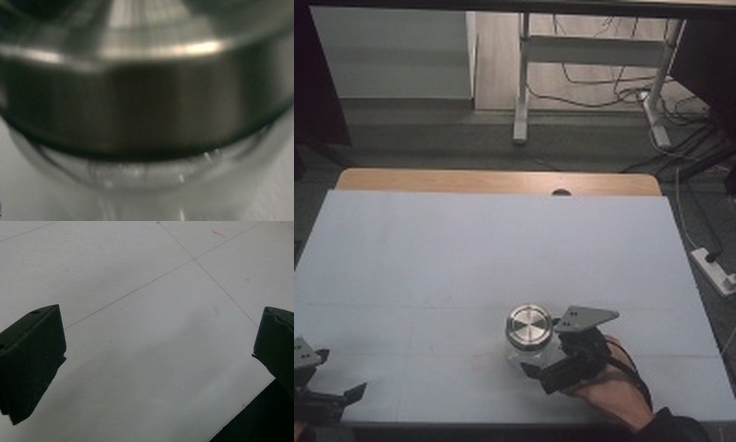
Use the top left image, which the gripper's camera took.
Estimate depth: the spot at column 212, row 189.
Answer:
roughly 5.6 inches
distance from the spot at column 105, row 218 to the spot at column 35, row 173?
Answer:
roughly 1.7 inches
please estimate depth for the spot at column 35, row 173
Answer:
roughly 6.0 inches
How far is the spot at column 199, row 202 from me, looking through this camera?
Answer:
roughly 5.4 inches
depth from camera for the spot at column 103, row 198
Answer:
roughly 5.6 inches
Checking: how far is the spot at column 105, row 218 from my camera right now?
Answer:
roughly 5.3 inches
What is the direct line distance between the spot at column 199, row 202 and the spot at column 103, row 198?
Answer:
roughly 1.7 inches
